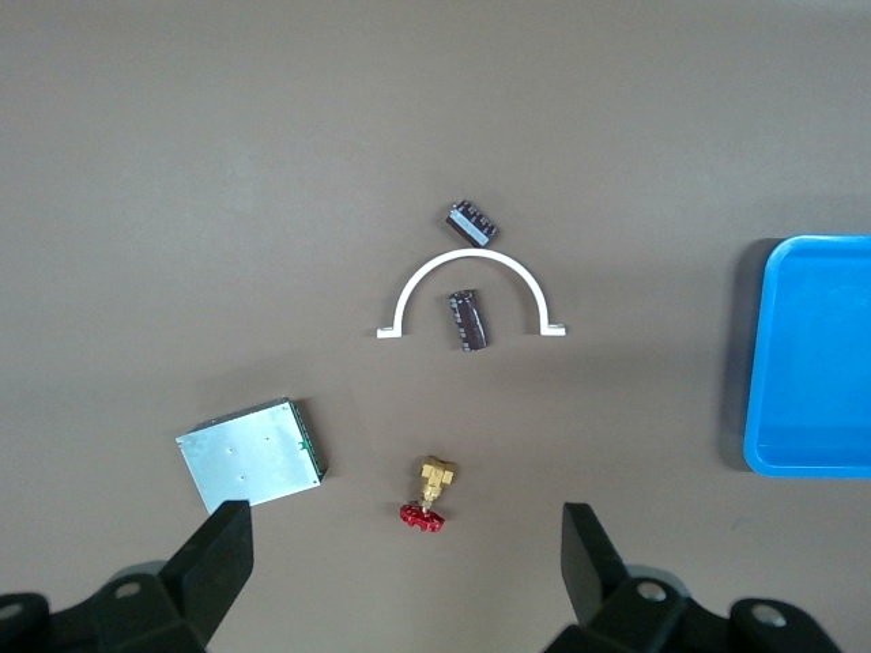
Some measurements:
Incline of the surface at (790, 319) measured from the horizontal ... 1°
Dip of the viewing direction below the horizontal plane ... 81°
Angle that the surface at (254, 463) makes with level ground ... 1°
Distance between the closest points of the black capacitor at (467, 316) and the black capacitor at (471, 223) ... 47 mm
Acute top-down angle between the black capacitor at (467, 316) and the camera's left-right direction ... 74°
